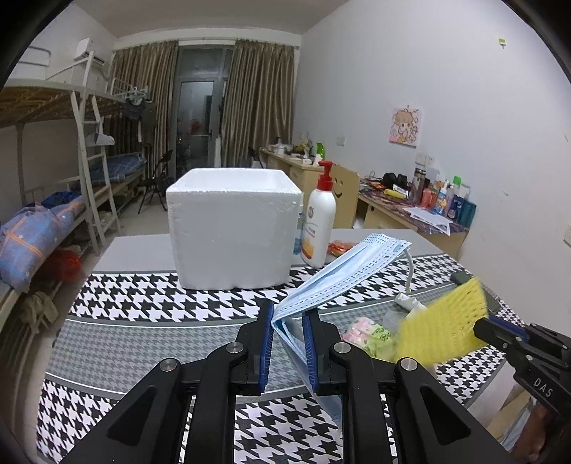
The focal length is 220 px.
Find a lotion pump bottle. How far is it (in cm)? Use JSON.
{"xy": [319, 218], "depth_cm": 37.6}
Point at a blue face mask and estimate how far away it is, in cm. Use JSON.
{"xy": [343, 271], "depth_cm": 12.0}
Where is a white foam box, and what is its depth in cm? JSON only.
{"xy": [232, 228], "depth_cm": 28.2}
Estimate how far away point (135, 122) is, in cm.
247.5
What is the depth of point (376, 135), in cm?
163.2
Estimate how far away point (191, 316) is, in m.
0.275
